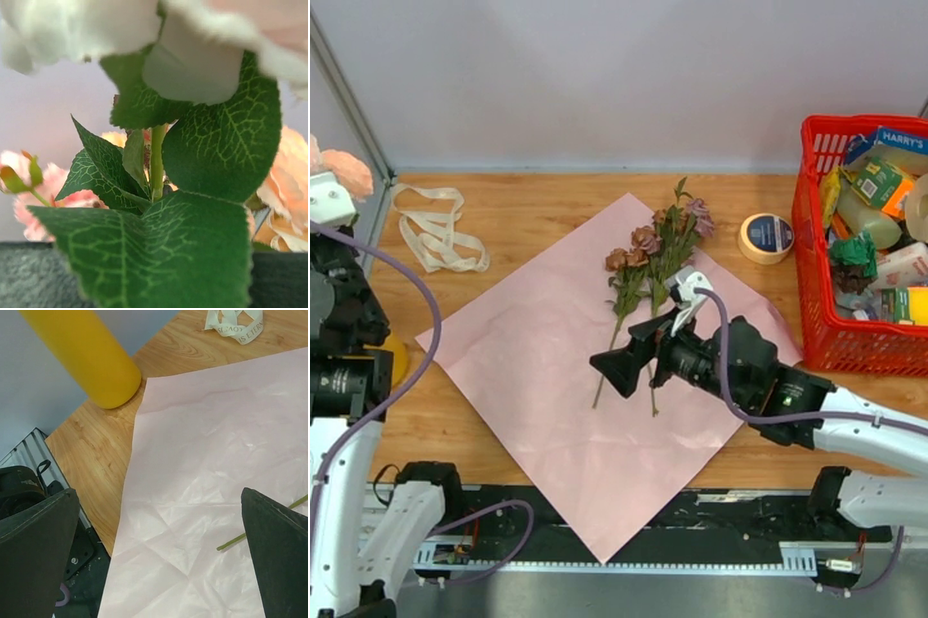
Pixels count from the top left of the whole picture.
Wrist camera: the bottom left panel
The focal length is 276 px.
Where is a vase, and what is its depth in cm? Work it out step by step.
Location: (83, 355)
Opposite edges: (62, 364), (107, 328)
Apparent size = sqrt((107 - 62)**2 + (364 - 328)**2) = 58 px
Actual size ~ 10.7 cm
Distance from the camera = focal length * actual size / apparent size = 276 * 10.7 / 58 = 50.9 cm
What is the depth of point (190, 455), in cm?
44.1
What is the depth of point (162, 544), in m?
0.394
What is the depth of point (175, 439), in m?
0.461
